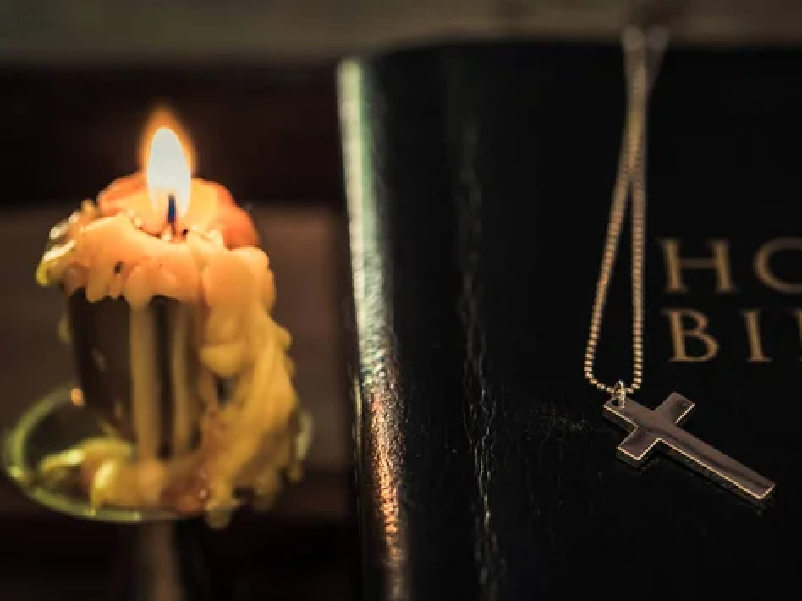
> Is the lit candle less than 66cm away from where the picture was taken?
yep
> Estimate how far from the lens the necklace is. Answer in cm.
45.7
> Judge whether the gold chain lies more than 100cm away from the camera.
nope
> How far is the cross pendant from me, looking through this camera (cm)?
44.4
